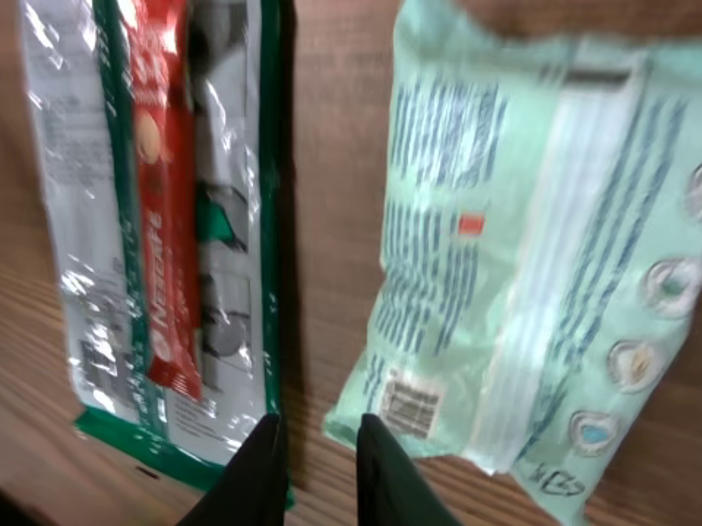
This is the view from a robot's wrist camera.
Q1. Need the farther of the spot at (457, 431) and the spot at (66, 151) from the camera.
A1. the spot at (66, 151)

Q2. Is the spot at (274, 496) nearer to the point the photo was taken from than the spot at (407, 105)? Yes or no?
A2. yes

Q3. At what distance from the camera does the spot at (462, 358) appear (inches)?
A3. 4.7 inches

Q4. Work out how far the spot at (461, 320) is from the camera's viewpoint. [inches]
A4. 4.6 inches

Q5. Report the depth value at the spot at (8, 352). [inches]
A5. 12.4 inches

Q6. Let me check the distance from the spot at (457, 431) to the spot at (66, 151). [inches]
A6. 7.7 inches

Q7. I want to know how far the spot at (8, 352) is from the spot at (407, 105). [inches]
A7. 13.4 inches

